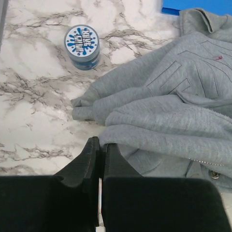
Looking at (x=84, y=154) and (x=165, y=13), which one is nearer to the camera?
(x=84, y=154)

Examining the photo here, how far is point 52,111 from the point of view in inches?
15.75

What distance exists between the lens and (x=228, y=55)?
326 millimetres

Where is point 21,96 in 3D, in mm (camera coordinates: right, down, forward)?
(-200, -41, 398)

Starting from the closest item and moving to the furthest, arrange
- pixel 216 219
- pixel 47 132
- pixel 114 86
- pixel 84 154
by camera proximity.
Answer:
pixel 216 219
pixel 84 154
pixel 114 86
pixel 47 132

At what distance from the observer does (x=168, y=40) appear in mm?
429

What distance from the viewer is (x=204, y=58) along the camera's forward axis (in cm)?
30.8

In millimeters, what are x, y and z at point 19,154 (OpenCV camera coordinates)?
(-203, 80, 389)

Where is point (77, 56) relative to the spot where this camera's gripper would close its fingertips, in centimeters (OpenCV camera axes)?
(-5.9, -12.8, 19.2)

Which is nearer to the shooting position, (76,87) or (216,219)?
(216,219)

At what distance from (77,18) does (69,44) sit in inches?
4.56

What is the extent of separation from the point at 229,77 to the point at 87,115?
240mm

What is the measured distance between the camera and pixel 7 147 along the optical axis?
1.275 feet

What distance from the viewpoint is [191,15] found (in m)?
0.401

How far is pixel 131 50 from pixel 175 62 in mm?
153

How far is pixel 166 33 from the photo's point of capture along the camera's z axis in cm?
43.0

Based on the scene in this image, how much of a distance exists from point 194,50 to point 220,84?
78 millimetres

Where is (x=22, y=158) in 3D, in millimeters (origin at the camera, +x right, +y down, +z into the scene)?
(-196, 89, 389)

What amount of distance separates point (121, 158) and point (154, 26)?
40.7 centimetres

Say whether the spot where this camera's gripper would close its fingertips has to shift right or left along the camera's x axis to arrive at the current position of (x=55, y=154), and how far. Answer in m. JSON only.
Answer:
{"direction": "left", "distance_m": 0.118}

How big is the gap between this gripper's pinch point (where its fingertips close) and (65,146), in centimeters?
27.0

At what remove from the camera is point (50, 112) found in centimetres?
40.0

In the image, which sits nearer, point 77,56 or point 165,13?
point 77,56

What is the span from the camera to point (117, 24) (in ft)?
1.388

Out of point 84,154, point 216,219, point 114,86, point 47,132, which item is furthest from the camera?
point 47,132

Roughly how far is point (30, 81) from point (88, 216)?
1.295 feet

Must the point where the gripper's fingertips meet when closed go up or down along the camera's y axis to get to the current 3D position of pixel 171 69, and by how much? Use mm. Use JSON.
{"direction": "up", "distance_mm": 91}
